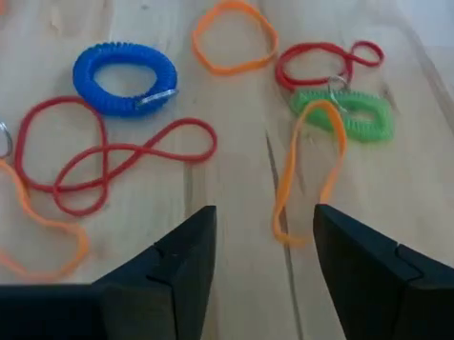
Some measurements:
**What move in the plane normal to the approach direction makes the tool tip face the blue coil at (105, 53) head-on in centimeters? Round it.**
left 9 and up 6

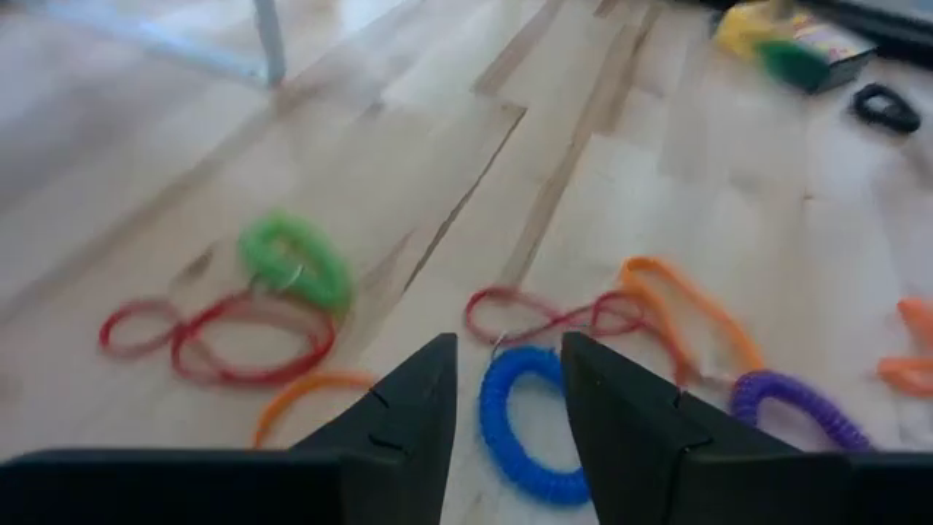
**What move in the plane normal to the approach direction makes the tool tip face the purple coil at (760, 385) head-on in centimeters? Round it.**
right 10 and down 5

